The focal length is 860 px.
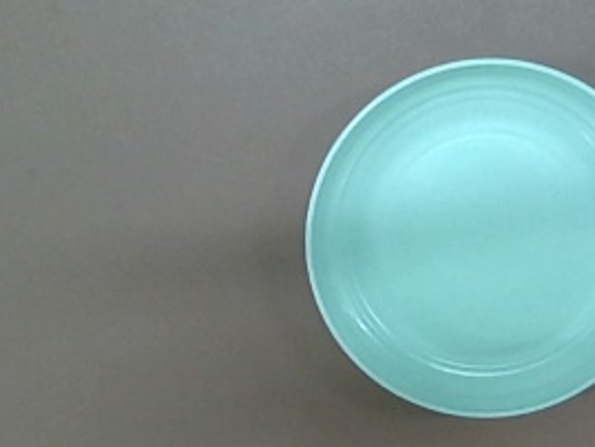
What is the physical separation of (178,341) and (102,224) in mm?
78

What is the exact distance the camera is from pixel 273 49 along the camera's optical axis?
47.7 cm

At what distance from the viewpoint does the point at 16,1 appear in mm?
492

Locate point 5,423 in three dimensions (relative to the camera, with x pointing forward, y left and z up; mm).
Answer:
(538, 173, -121)

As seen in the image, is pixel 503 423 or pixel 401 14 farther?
pixel 503 423

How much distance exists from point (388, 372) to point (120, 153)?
19.0cm

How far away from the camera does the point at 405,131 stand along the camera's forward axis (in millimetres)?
467

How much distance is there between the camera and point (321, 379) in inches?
19.97

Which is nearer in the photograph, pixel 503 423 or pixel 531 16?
pixel 531 16

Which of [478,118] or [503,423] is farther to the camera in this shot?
[503,423]

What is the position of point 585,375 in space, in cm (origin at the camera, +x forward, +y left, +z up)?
(46.0, -16.1, -8.5)

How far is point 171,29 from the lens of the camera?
483 millimetres

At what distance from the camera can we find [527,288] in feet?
1.561

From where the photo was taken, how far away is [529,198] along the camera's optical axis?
1.532ft

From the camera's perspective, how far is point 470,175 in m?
0.470

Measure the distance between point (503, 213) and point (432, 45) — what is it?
0.322 ft

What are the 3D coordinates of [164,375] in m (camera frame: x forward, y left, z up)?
(0.519, 0.077, -0.090)

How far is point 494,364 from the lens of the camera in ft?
1.586

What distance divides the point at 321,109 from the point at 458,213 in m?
0.094

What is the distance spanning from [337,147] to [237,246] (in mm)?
89

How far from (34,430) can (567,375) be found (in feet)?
1.048
